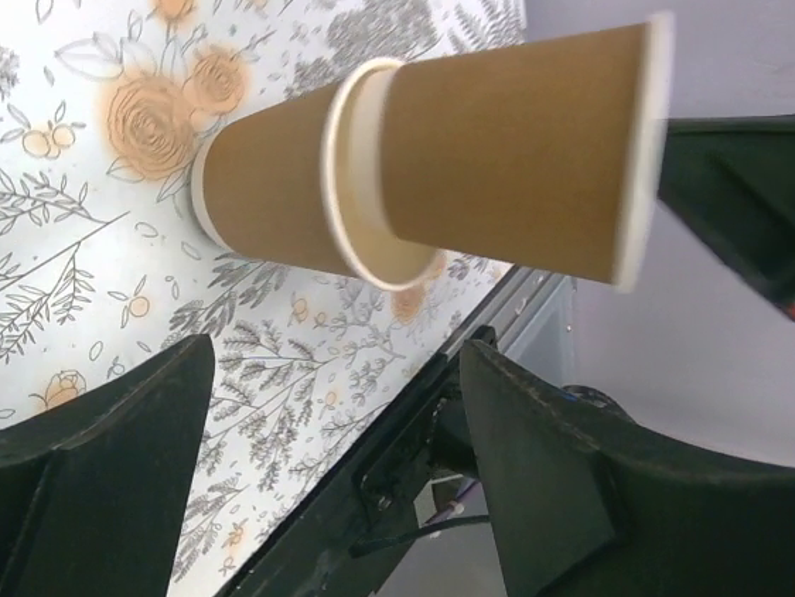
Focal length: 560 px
Prompt: Determine how far the end effector tips are from the cup @ (515, 153). Use cm. Reply in plain English.
Response: The distance separating the cup @ (515, 153) from the fingertips is 7.6 cm.

